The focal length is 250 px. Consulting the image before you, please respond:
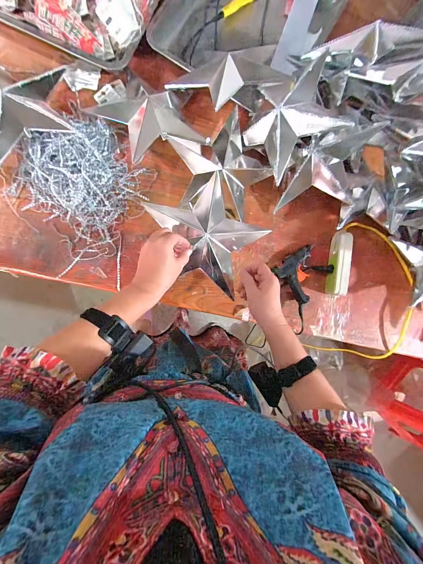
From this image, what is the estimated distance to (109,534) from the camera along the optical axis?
14.8 cm

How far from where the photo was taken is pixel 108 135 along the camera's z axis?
0.520m

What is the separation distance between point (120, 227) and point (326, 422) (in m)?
0.511

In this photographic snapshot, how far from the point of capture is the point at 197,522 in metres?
0.161

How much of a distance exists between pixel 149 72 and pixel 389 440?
1942 mm

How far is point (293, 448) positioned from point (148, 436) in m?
0.123

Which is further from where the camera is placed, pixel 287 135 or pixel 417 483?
pixel 417 483

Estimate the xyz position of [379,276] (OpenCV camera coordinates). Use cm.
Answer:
(42.1, -1.3, 61.8)

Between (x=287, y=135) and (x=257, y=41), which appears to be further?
(x=257, y=41)

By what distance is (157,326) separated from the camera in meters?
1.209

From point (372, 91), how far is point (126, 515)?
816mm

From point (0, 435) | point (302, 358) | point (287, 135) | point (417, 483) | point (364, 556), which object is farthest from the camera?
point (417, 483)

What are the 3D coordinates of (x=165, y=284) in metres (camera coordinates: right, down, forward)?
(-0.073, 0.003, 0.394)

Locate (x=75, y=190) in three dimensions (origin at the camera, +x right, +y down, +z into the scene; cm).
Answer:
(-27.5, -18.6, 50.1)

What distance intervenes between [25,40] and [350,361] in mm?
1533

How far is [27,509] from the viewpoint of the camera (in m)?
0.147

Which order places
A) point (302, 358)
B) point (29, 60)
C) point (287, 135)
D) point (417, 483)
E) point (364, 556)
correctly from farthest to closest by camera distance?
1. point (417, 483)
2. point (29, 60)
3. point (287, 135)
4. point (302, 358)
5. point (364, 556)

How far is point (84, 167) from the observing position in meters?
0.496

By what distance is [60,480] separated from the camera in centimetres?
16.8

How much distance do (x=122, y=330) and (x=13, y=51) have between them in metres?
0.686

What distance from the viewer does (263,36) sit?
61.5cm

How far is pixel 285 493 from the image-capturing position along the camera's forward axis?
0.617 feet
